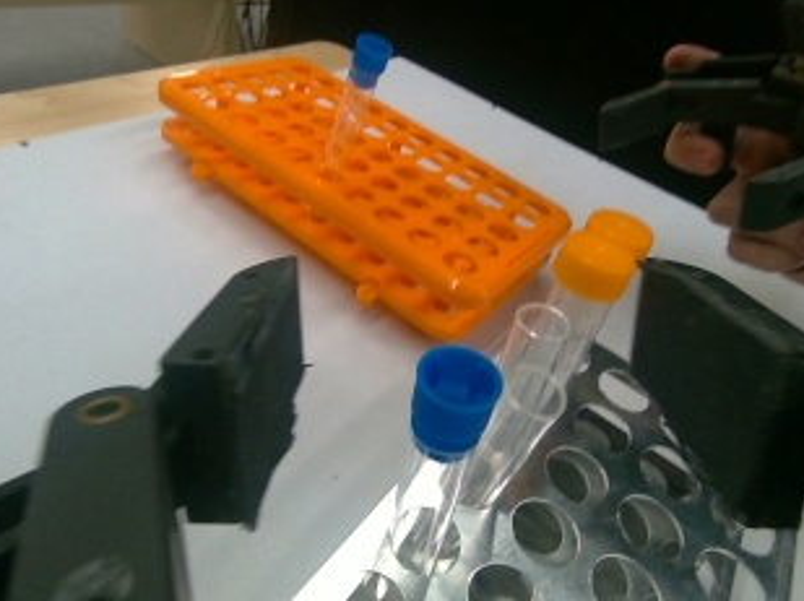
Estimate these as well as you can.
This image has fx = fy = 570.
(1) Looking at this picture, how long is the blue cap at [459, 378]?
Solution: It's 2.2 cm long.
